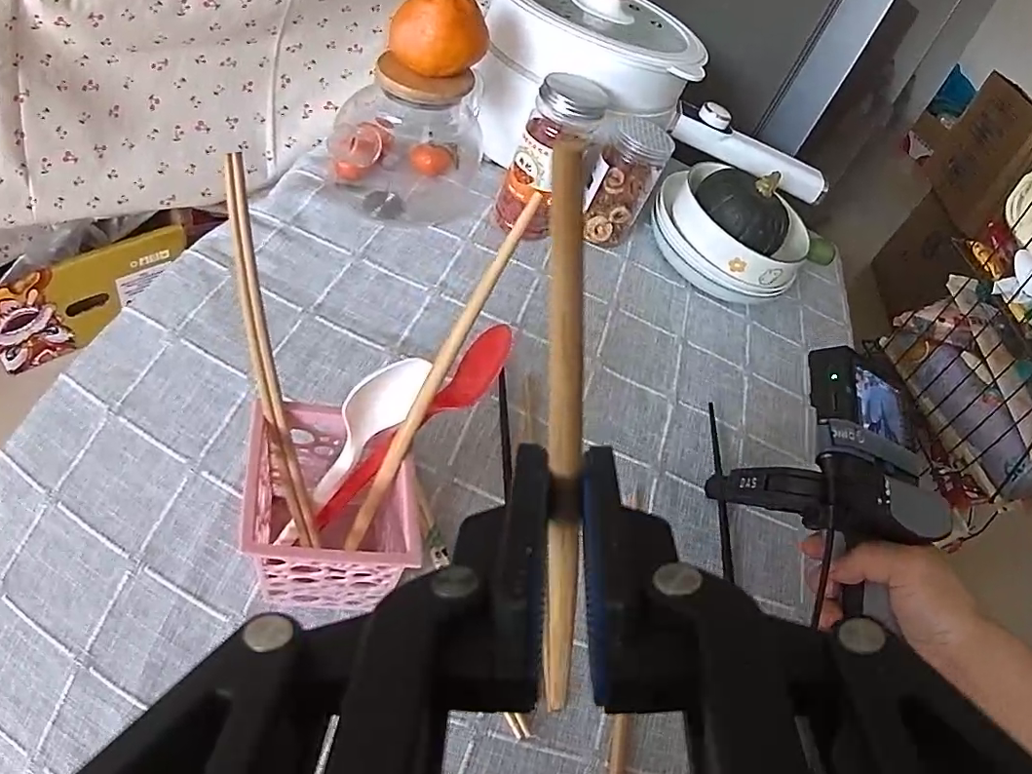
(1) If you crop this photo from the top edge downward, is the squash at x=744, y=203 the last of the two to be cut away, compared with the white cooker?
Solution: yes
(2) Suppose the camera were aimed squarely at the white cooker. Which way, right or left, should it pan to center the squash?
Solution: right
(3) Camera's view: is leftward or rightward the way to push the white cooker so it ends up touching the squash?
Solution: rightward
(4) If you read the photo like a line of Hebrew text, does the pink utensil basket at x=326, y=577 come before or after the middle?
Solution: after
